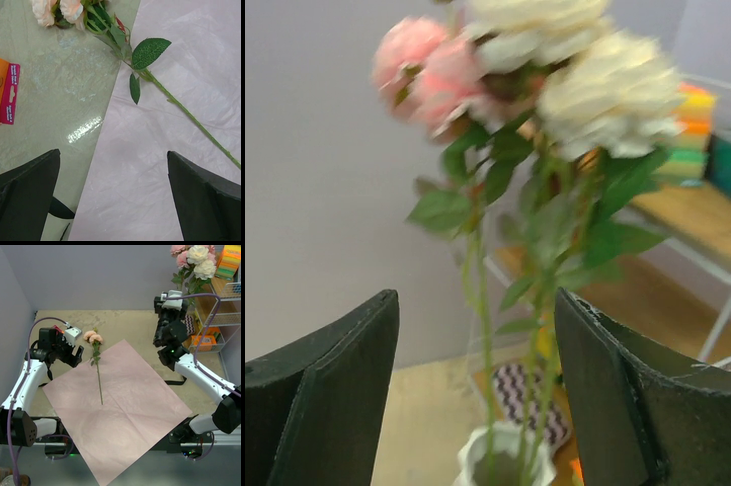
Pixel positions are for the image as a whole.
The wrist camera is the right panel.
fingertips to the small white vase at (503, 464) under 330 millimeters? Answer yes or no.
yes
